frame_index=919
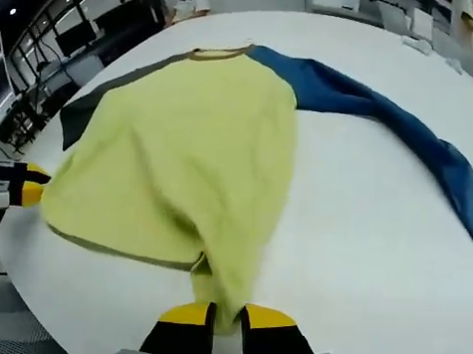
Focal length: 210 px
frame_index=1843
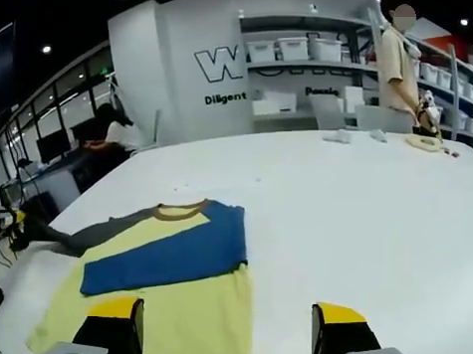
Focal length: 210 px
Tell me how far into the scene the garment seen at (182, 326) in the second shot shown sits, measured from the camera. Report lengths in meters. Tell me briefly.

Around 0.201 m.

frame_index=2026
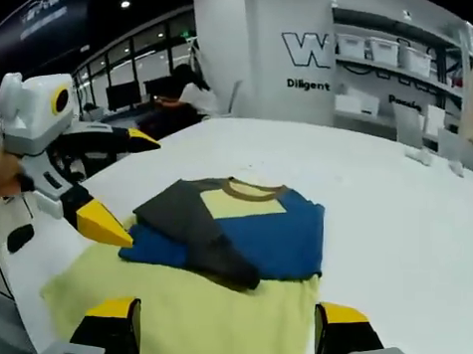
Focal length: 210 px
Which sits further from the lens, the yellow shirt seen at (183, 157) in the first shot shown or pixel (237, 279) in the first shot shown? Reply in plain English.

the yellow shirt seen at (183, 157) in the first shot shown

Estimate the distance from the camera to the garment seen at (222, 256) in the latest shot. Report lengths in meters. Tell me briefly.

Maybe 0.265 m.

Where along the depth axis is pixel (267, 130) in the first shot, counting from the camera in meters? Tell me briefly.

0.194 m from the camera.

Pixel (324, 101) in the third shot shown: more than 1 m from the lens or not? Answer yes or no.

Yes.

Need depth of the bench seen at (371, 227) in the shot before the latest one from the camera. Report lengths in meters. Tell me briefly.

Estimated at 0.323 m.

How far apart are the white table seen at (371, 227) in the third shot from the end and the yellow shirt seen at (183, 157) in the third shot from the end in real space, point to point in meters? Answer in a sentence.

The distance is about 0.165 m.

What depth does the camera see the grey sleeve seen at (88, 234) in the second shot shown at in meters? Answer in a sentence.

The depth is 0.414 m.

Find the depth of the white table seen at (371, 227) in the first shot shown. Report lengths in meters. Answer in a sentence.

The camera is 0.129 m from the white table seen at (371, 227) in the first shot shown.

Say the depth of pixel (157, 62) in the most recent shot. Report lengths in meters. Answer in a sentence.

Pixel (157, 62) in the most recent shot sits about 3.400 m away.

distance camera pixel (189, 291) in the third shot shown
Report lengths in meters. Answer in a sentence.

The camera is 0.222 m from pixel (189, 291) in the third shot shown.

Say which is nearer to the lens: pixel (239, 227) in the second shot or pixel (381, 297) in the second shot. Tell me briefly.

Pixel (381, 297) in the second shot.

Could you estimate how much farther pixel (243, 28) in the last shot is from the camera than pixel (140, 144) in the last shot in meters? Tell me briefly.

Around 1.817 m deeper.

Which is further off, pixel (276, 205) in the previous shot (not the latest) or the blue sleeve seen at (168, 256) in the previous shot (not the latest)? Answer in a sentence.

Pixel (276, 205) in the previous shot (not the latest), it's more distant.

